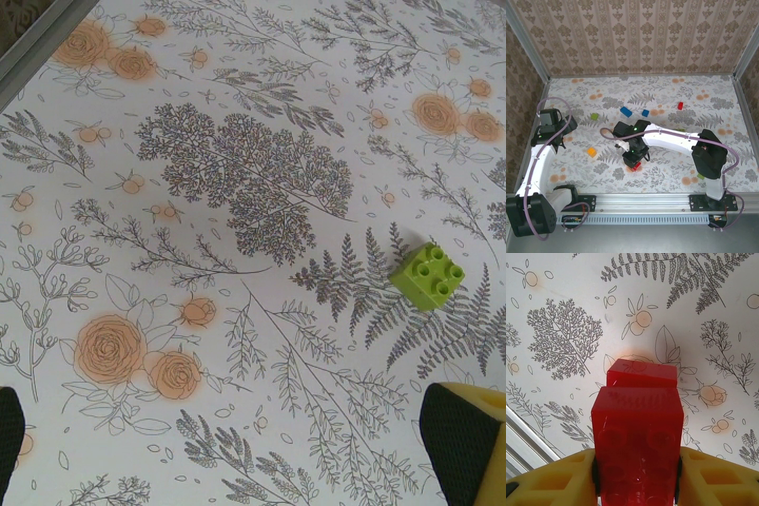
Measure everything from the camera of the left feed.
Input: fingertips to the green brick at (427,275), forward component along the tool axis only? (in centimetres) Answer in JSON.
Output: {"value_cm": 16.1}
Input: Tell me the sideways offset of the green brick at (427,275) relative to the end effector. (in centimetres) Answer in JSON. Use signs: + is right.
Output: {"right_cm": 13.6}
